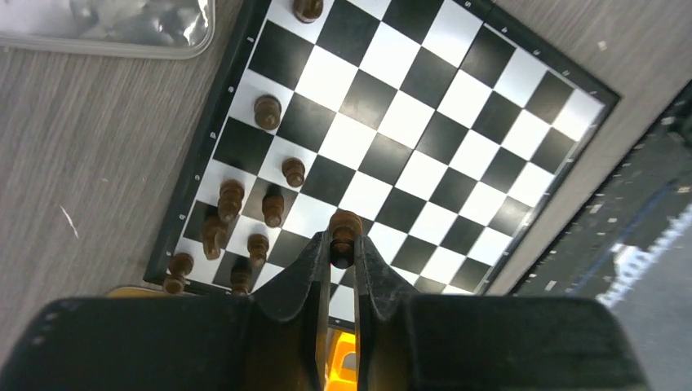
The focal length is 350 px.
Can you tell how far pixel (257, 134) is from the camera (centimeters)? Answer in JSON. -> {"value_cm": 23.4}
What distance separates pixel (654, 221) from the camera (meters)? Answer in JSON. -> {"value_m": 0.360}
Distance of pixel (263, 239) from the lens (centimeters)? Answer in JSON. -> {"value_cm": 26.0}
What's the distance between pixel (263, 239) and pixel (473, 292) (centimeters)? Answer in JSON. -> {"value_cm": 20.1}
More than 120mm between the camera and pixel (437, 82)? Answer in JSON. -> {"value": true}
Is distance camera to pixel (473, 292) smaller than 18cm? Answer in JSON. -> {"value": false}
